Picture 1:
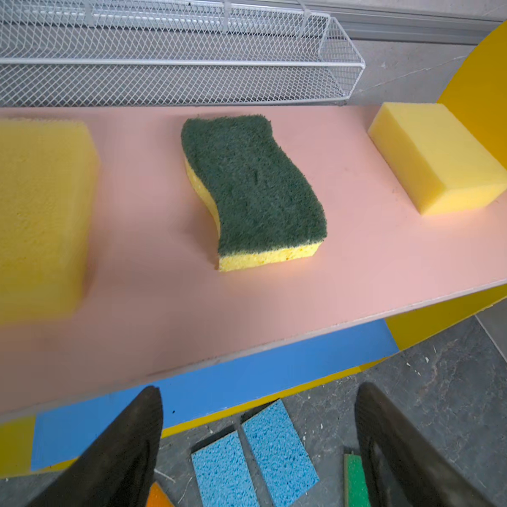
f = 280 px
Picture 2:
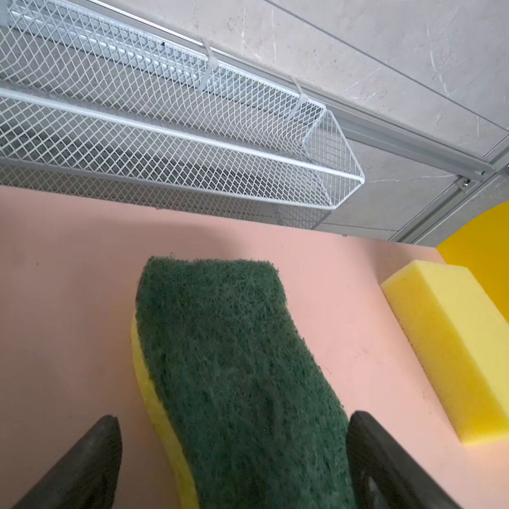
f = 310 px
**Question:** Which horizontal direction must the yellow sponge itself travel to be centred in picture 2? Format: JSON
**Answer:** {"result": "left"}

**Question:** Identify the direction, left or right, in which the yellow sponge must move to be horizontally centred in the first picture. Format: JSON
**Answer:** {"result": "left"}

